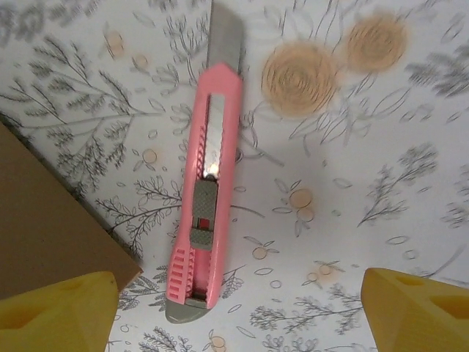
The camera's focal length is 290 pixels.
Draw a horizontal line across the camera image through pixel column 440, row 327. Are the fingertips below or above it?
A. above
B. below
A
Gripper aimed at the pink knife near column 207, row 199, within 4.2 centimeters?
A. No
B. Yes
B
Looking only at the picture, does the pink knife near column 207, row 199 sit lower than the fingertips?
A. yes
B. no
B
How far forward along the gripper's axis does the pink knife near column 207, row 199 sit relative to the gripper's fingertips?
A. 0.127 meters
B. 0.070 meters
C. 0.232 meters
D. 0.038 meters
B
